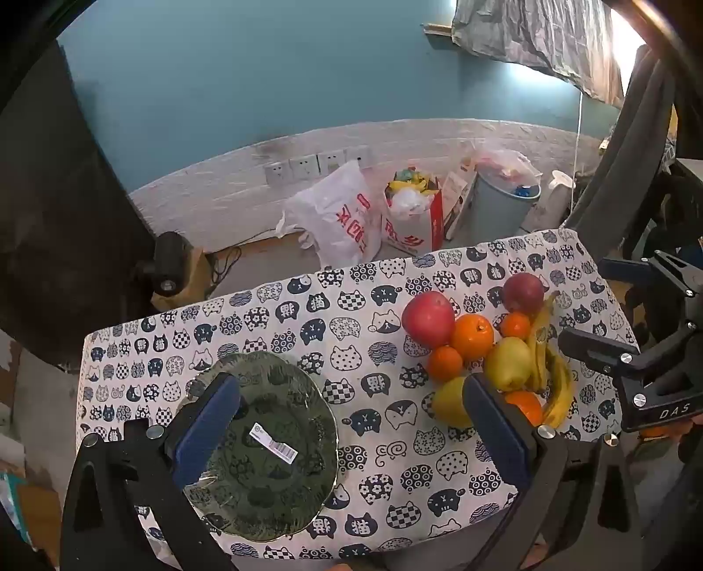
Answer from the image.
How much farther from the viewer is the point at (287, 84) than the point at (540, 391)? Close to 10.3 inches.
camera distance: the point at (317, 99) less than the point at (424, 183)? (Y/N) Y
If I drew a straight line from the point at (424, 183) to the point at (317, 99), how long would it be? Around 16.4 inches, point to point.
